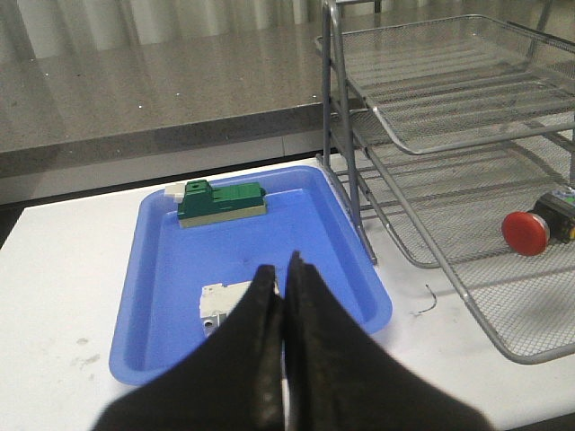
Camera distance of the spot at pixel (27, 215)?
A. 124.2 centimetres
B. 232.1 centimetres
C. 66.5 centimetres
C.
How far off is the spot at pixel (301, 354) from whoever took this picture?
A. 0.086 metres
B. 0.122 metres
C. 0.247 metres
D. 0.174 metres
A.
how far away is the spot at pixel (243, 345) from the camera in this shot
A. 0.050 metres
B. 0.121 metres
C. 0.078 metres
C.
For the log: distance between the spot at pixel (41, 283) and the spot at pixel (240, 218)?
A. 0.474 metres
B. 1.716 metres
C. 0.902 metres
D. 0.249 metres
D.
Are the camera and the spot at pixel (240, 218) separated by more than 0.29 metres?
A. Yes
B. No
A.
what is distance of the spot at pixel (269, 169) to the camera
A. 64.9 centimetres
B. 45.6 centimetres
A.
